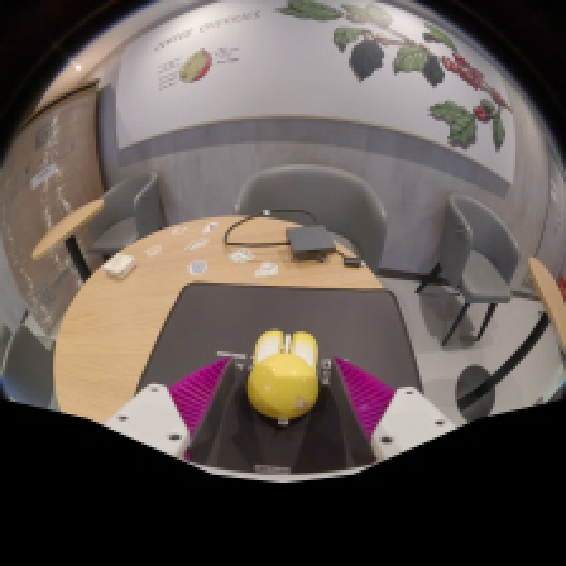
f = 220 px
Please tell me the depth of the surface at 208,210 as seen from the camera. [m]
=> Approximately 1.46 metres
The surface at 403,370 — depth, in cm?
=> Approximately 20 centimetres
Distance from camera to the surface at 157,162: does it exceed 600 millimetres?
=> Yes
